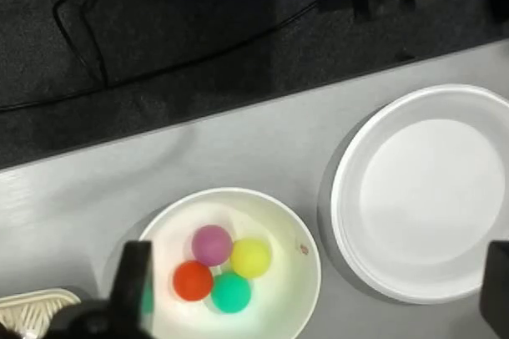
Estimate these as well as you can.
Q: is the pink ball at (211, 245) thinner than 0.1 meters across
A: Yes.
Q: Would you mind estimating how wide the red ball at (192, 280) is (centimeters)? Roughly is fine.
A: 4 centimeters.
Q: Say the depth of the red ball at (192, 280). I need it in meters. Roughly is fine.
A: 0.60 meters.
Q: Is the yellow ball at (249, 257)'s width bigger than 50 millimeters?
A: No.
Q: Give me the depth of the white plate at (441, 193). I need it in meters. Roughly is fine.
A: 0.63 meters.
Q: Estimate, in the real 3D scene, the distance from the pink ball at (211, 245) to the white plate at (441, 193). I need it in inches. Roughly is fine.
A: 10 inches.
